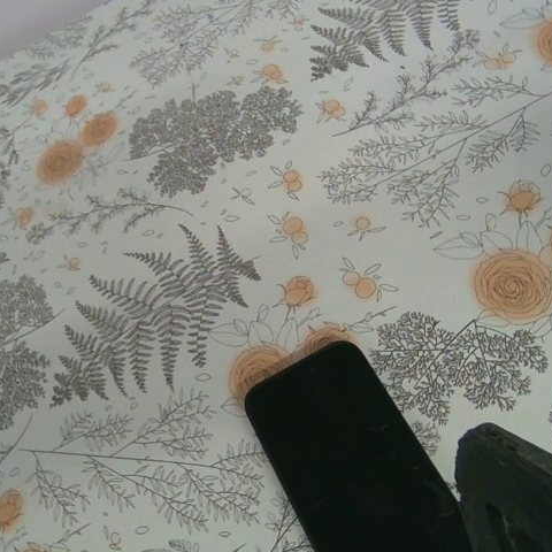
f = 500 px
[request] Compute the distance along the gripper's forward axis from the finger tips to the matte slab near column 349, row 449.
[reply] 12.1 cm
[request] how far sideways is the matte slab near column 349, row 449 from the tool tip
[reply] 6.7 cm right
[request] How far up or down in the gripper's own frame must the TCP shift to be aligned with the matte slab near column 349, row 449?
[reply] 11.6 cm down
